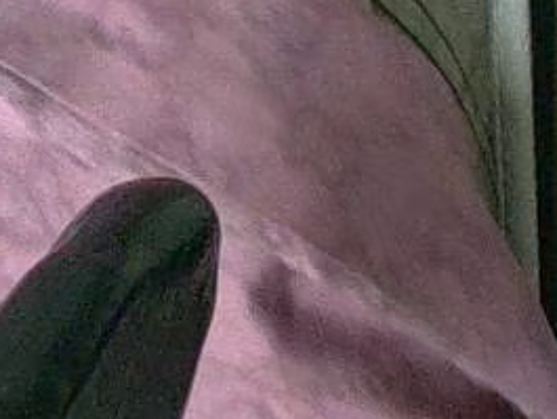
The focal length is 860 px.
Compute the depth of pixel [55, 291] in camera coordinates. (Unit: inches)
Approximately 3.1in
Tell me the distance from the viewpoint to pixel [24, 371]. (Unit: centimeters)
Approximately 6.9cm
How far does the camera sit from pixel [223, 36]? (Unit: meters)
Approximately 0.153m
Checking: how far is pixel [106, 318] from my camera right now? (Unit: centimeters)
Approximately 7.5cm
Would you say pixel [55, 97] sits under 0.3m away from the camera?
Yes
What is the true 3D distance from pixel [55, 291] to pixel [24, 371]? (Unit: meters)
Approximately 0.010m
